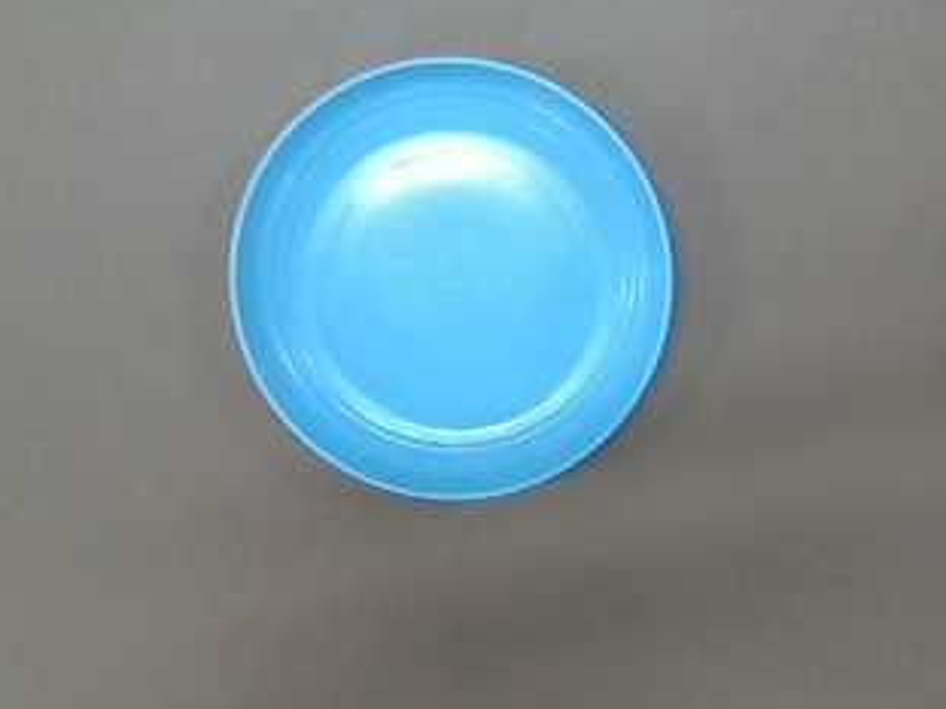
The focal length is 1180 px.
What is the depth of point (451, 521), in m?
0.569
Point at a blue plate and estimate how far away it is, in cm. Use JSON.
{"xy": [454, 254], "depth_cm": 54.1}
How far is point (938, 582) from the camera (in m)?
0.573
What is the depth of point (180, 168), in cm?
54.2
